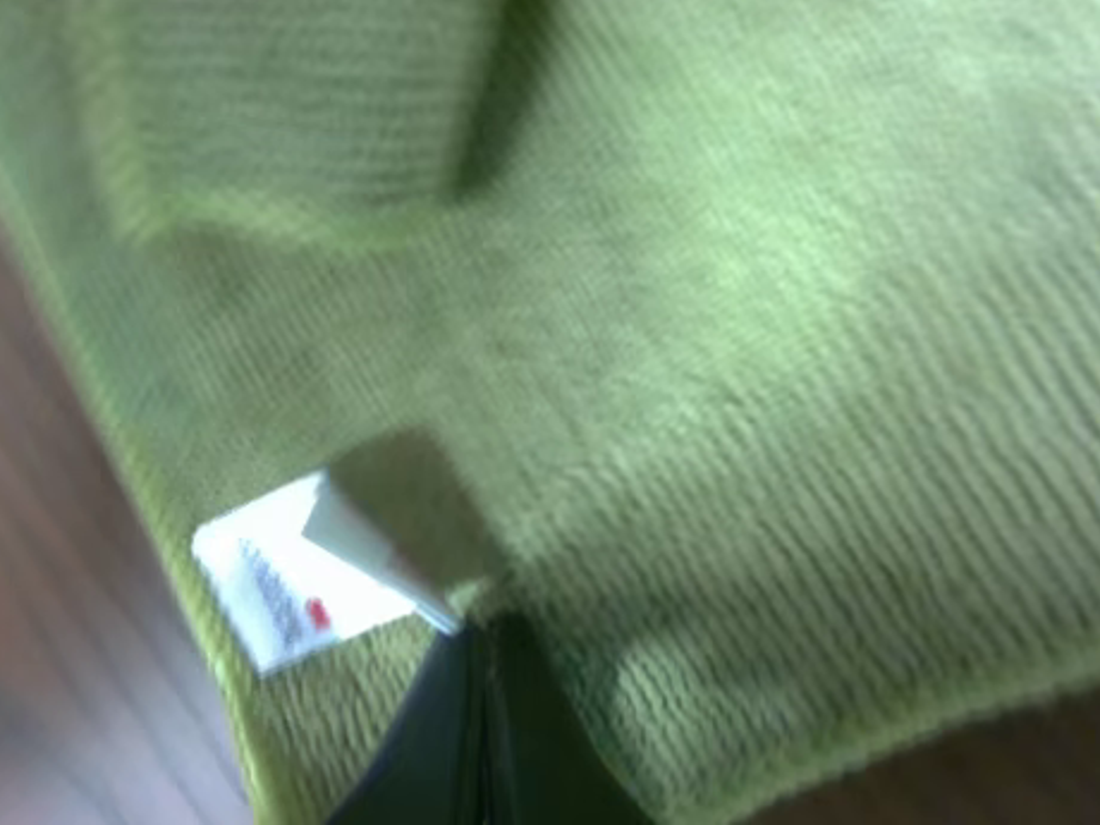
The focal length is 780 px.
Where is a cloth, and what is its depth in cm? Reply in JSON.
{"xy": [756, 240], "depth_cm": 8.5}
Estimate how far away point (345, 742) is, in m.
0.107
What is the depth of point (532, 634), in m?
0.087
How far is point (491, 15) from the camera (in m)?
0.089
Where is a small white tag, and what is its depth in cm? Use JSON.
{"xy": [304, 599], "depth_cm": 10.7}
